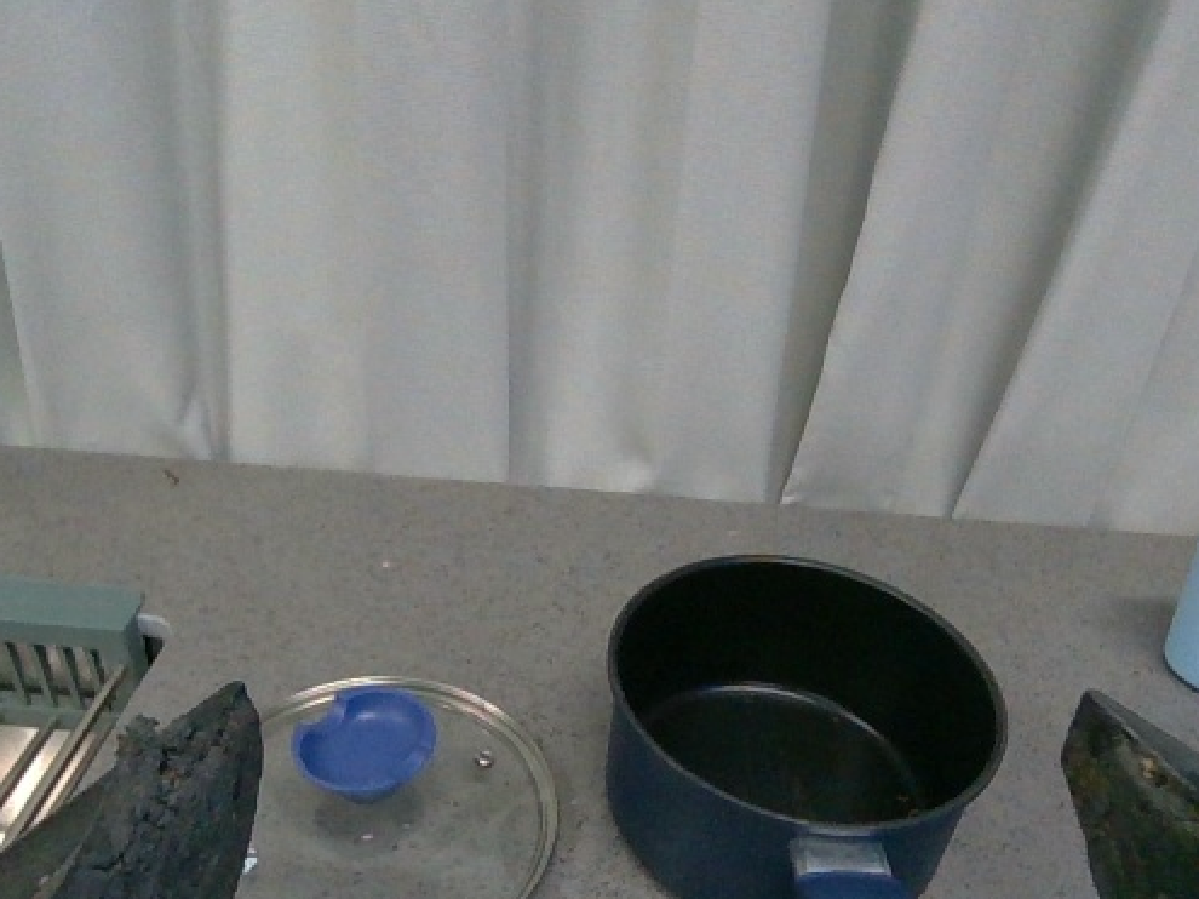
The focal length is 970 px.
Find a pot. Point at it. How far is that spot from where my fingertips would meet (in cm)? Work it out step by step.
Where the fingertips would meet: at (664, 719), depth ≈ 10.2 cm
Pot: at (812, 728), depth ≈ 50.0 cm
Forward = object depth - fingertip depth = 50.0 - 10.2 = 39.8 cm
Right of the fingertips ≈ 11.7 cm
Down from the fingertips ≈ 7.7 cm
Straight-line distance = √(forward² + right² + down²) = √(39.8² + 11.7² + 7.7²) = 42.2 cm
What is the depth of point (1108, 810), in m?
0.090
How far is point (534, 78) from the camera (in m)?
0.562
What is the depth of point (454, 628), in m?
0.564
